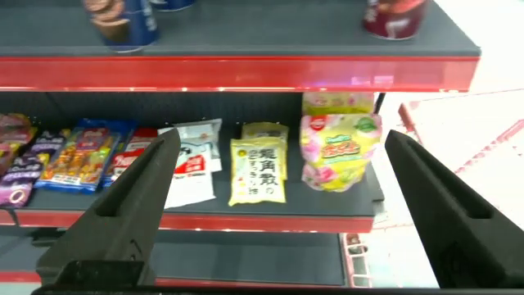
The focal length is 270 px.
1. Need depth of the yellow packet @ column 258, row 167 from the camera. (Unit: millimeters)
675 mm
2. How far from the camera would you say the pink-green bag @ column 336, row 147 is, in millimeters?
574 mm
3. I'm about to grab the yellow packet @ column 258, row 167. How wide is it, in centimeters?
11.8 cm
